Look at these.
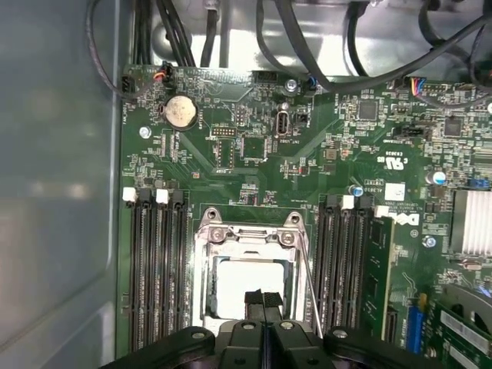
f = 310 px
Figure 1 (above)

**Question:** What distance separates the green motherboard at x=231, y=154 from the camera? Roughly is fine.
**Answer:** approximately 8 inches

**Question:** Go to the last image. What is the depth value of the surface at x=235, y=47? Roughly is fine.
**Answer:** approximately 8 inches

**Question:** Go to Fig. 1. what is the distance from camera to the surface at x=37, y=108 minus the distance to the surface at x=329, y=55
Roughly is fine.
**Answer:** approximately -3 inches

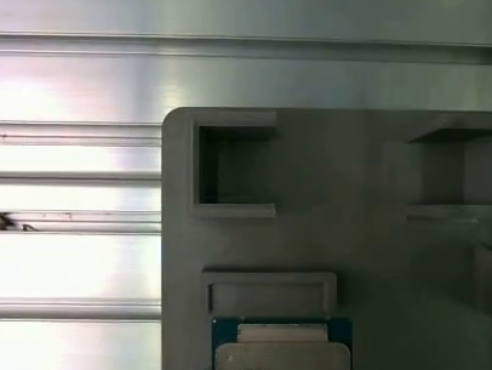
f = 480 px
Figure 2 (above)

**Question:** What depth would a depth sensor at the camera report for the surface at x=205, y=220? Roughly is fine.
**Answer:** approximately 8 inches

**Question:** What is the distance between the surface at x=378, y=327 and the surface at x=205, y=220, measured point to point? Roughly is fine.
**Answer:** approximately 4 inches

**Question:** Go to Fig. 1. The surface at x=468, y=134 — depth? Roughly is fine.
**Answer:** approximately 8 inches

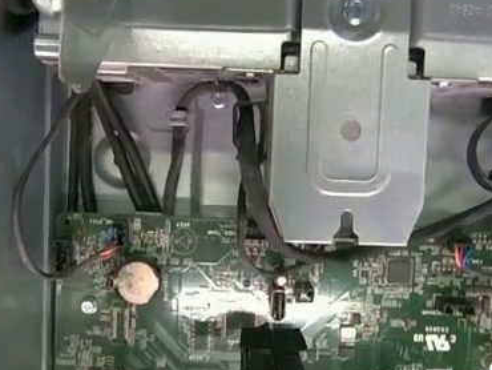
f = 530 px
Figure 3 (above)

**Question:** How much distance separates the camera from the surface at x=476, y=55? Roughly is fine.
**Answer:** approximately 6 inches

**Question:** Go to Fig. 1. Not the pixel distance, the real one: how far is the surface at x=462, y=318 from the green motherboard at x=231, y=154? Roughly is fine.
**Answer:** approximately 7 inches

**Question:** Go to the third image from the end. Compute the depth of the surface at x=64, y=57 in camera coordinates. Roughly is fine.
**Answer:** approximately 6 inches

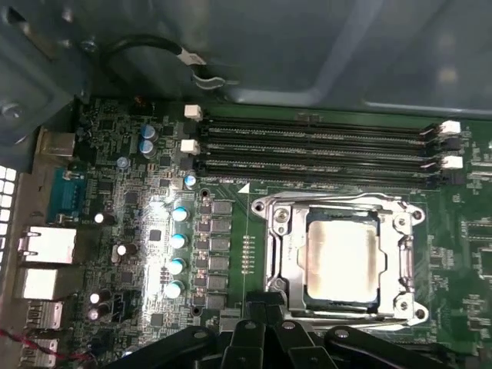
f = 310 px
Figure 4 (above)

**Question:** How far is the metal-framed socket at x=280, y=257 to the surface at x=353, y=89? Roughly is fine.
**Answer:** approximately 4 inches

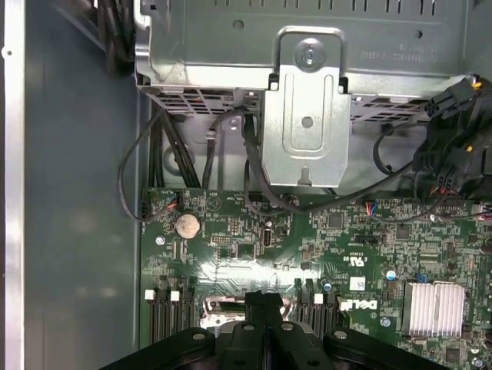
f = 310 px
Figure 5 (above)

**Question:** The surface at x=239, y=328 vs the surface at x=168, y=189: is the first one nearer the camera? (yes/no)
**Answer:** yes

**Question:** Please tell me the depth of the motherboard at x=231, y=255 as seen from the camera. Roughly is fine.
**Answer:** approximately 10 inches

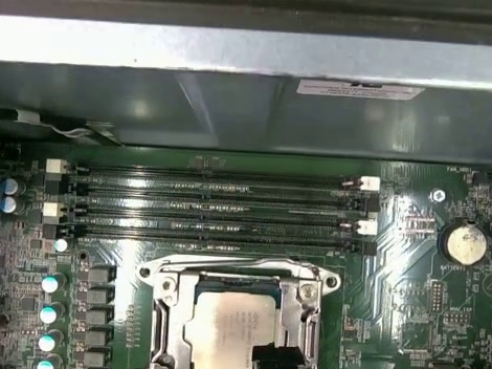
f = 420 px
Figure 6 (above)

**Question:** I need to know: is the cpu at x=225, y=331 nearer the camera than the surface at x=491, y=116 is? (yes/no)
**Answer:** no

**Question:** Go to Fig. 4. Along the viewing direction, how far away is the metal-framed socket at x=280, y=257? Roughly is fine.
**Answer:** approximately 7 inches

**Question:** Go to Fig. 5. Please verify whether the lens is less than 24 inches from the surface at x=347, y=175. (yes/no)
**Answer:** yes

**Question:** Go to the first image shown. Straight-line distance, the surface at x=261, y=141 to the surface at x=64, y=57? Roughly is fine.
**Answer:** approximately 5 inches

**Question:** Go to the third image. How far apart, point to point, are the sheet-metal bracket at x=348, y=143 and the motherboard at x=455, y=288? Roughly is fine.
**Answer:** approximately 5 inches

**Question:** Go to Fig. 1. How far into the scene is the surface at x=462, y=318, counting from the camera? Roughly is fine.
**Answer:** approximately 7 inches

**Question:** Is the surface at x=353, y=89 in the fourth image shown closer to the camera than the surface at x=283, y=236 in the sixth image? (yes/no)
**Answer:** yes

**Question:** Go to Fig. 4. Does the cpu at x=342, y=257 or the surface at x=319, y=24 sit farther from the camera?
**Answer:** the cpu at x=342, y=257

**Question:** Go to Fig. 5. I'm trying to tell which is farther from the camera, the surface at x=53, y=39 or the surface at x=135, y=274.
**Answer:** the surface at x=135, y=274

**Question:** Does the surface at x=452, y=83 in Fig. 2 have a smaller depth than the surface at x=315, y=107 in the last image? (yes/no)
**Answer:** no

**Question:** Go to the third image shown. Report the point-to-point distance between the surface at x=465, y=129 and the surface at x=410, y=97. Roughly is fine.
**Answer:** approximately 5 inches

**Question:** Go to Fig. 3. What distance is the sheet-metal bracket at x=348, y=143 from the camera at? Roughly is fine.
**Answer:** approximately 6 inches

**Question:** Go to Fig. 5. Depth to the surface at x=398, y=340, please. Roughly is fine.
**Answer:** approximately 10 inches

